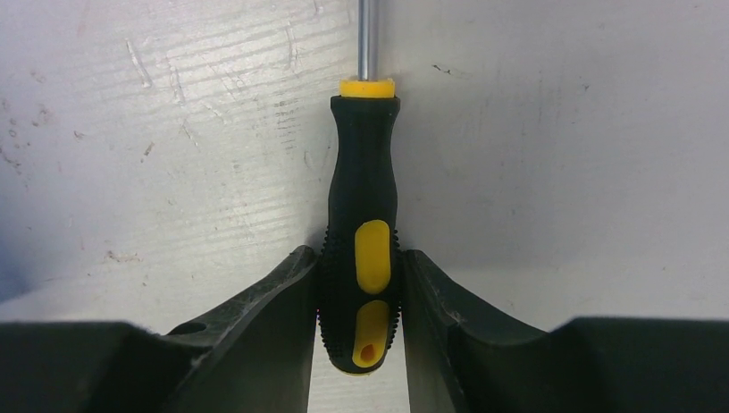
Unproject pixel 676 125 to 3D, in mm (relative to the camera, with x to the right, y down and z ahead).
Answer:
(104, -27, 127)

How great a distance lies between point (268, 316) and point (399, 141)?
76mm

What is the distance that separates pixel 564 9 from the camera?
11.5cm

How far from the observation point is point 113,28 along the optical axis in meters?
0.121

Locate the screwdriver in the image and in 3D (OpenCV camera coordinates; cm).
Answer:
[362, 235], at (-0.1, 0.9, 12.3)

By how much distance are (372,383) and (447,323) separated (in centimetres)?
11.7

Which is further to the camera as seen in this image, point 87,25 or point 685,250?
point 685,250

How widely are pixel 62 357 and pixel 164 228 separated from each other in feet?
0.419

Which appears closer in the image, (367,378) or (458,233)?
(458,233)

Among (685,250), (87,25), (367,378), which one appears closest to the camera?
(87,25)

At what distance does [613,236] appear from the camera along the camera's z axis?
0.144 metres

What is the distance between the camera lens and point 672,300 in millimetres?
155

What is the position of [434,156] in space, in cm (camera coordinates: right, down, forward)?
(2.4, -1.7, 13.4)

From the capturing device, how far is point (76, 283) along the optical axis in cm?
16.1

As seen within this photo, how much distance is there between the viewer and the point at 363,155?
118 millimetres

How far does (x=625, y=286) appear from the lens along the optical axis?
153 mm

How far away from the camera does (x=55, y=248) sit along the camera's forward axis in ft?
0.505
